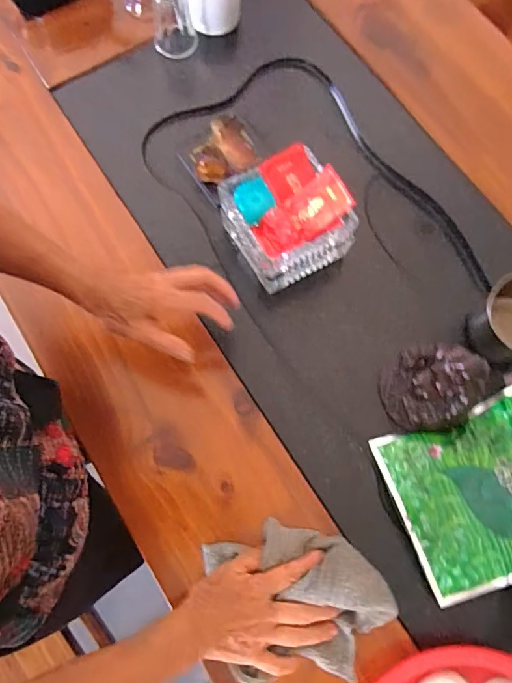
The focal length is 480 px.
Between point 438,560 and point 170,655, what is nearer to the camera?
point 170,655

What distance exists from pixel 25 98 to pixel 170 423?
51.5cm

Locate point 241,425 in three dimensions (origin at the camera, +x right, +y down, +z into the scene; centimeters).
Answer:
(-1.7, 9.7, 53.4)

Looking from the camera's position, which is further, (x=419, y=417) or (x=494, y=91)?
(x=494, y=91)

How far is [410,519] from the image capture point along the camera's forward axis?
1.591ft

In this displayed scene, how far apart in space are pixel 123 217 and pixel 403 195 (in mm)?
373

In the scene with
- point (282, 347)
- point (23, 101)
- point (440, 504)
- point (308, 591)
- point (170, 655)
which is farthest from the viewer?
point (23, 101)

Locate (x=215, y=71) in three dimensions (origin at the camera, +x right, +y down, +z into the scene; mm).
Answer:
(-61, -386, 726)

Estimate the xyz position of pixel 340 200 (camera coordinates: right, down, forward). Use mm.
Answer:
(90, -150, 537)

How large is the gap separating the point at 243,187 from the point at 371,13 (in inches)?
16.33

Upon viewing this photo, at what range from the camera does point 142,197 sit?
635mm

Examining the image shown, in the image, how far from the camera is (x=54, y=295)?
567 millimetres

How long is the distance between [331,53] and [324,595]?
0.717 meters

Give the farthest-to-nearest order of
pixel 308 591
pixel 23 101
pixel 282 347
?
pixel 23 101 > pixel 282 347 > pixel 308 591

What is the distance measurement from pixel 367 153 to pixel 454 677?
24.62 inches

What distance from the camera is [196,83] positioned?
713 mm

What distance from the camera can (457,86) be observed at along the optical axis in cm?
74.2

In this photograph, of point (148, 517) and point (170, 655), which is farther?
point (148, 517)

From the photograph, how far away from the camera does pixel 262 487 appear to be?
50.7cm

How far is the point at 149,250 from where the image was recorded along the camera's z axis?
0.612m

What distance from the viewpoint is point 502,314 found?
0.582 meters

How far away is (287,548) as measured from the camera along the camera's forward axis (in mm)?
471

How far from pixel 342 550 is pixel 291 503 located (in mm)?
69
